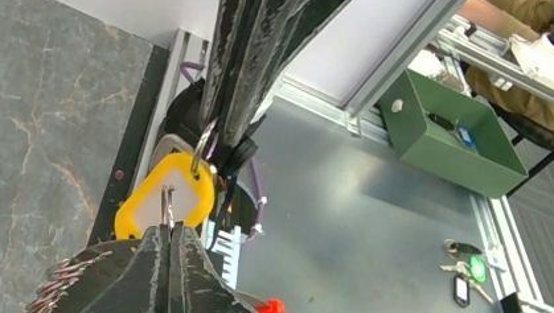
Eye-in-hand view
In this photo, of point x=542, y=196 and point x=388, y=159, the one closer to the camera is point x=388, y=159.
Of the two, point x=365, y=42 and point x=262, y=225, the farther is point x=365, y=42.
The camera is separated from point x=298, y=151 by 80 cm.
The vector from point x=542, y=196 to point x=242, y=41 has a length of 322 cm.
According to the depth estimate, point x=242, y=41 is 15 cm from the camera.
